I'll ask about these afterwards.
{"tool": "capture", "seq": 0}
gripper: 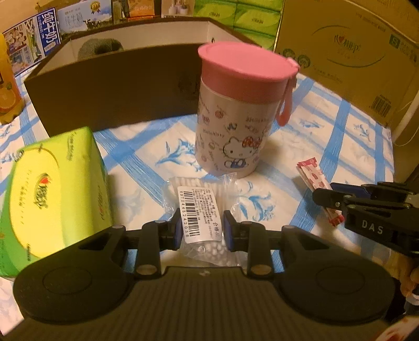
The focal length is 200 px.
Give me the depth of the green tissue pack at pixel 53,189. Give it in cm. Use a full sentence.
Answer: From the lens, the green tissue pack at pixel 53,189 is about 11.3 centimetres away.
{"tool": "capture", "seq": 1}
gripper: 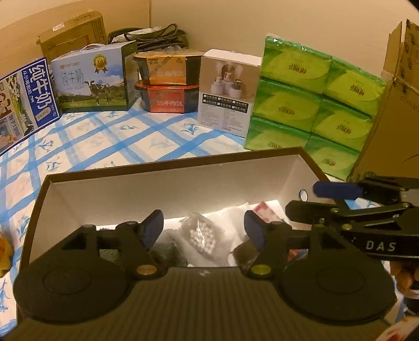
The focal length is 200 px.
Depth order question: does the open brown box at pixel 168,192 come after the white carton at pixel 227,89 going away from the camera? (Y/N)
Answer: N
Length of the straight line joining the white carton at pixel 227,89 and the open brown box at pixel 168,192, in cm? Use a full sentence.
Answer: The estimated distance from the open brown box at pixel 168,192 to the white carton at pixel 227,89 is 28.0 centimetres.
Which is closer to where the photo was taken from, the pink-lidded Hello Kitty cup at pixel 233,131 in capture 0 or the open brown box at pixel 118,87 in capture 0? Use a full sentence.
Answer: Of the two, the pink-lidded Hello Kitty cup at pixel 233,131 in capture 0 and the open brown box at pixel 118,87 in capture 0, the one nearest the camera is the pink-lidded Hello Kitty cup.
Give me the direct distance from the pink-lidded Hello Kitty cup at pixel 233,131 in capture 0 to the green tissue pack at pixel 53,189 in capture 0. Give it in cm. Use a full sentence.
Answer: distance from the pink-lidded Hello Kitty cup at pixel 233,131 in capture 0 to the green tissue pack at pixel 53,189 in capture 0 is roughly 16.4 centimetres
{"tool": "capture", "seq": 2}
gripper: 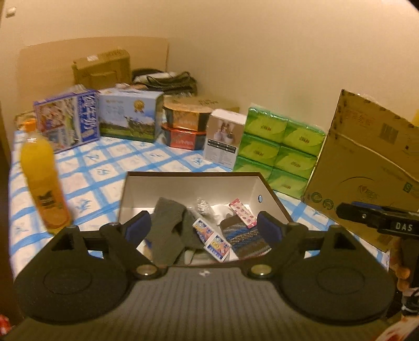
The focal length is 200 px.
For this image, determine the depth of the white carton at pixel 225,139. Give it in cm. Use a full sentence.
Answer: The camera's distance to the white carton at pixel 225,139 comes out to 69.3 centimetres.
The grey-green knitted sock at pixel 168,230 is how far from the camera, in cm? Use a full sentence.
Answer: The grey-green knitted sock at pixel 168,230 lies at roughly 32.6 centimetres from the camera.
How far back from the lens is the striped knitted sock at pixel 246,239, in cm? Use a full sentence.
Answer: The camera's distance to the striped knitted sock at pixel 246,239 comes out to 43.2 centimetres.
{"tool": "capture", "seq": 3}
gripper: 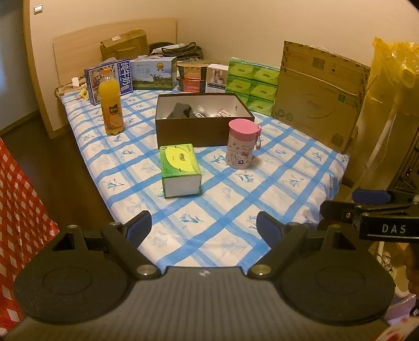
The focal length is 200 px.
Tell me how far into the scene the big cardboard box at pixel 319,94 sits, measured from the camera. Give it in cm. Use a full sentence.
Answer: Seen from the camera, the big cardboard box at pixel 319,94 lies at a depth of 68.2 centimetres.
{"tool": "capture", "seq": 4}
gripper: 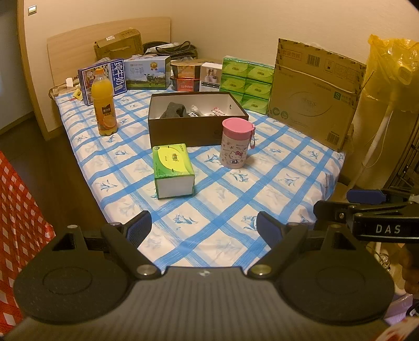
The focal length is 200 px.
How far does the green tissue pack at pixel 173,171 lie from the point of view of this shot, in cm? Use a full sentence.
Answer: From where the picture was taken, the green tissue pack at pixel 173,171 is about 47.3 centimetres away.
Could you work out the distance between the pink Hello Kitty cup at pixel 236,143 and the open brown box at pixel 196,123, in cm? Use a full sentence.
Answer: The segment joining the pink Hello Kitty cup at pixel 236,143 and the open brown box at pixel 196,123 has a length of 15.4 centimetres.
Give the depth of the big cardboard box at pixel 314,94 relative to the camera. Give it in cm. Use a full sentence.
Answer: From the viewpoint of this photo, the big cardboard box at pixel 314,94 is 68.7 centimetres away.
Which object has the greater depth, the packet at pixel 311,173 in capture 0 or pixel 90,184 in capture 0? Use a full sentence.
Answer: Of the packet at pixel 311,173 in capture 0 and pixel 90,184 in capture 0, the one farther from the camera is the packet at pixel 311,173 in capture 0.
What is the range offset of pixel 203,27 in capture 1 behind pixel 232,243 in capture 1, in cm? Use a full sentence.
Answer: Relative to the camera, pixel 203,27 in capture 1 is deeper than pixel 232,243 in capture 1 by 74.3 centimetres.
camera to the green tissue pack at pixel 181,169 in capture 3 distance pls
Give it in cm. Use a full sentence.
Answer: The depth of the green tissue pack at pixel 181,169 in capture 3 is 48.6 centimetres.
